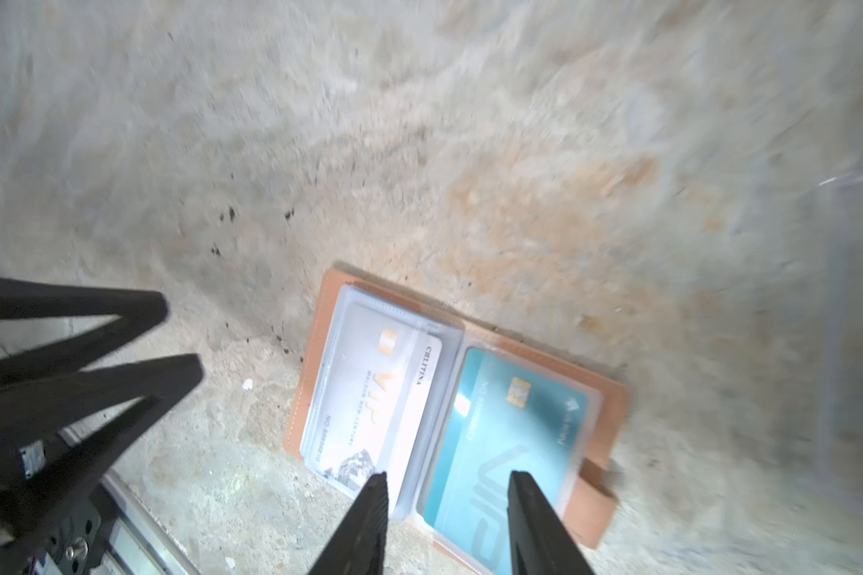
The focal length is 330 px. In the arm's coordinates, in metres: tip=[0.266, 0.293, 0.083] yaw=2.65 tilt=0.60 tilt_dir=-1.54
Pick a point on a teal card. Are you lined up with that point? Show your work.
Teal card: pixel (503, 435)
Going straight down, the gripper lands at: (496, 421)
Offset right in the image ≈ 0.003 m
Offset up in the image ≈ -0.006 m
Image right, in the arm's axes = (cos(yaw), sin(yaw)) = (cos(2.65), sin(2.65)) = (-0.882, 0.472)
Image up, in the arm's axes = (-sin(yaw), cos(yaw)) = (-0.472, -0.882)
Move = offset right × image right + offset up × image up = 0.003 × (-0.882, 0.472) + (-0.006) × (-0.472, -0.882) = (0.000, 0.007) m
Target = tip + move = (0.266, 0.293) + (0.000, 0.007) = (0.266, 0.300) m
Distance to move = √(0.000² + 0.007²) = 0.007 m
Lined up (within 0.02 m)? 0.007 < 0.02, so yes
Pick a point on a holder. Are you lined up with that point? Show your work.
Holder: pixel (612, 414)
Going straight down, the gripper lands at: (496, 421)
Offset right in the image ≈ 0.049 m
Offset up in the image ≈ 0.006 m
Image right, in the arm's axes = (cos(yaw), sin(yaw)) = (cos(2.65), sin(2.65)) = (-0.882, 0.472)
Image up, in the arm's axes = (-sin(yaw), cos(yaw)) = (-0.472, -0.882)
Move = offset right × image right + offset up × image up = 0.049 × (-0.882, 0.472) + 0.006 × (-0.472, -0.882) = (-0.046, 0.018) m
Target = tip + move = (0.266, 0.293) + (-0.046, 0.018) = (0.220, 0.311) m
Distance to move = √((-0.046)² + 0.018²) = 0.049 m
Lined up (within 0.02 m)? 0.049 ≥ 0.02, so no
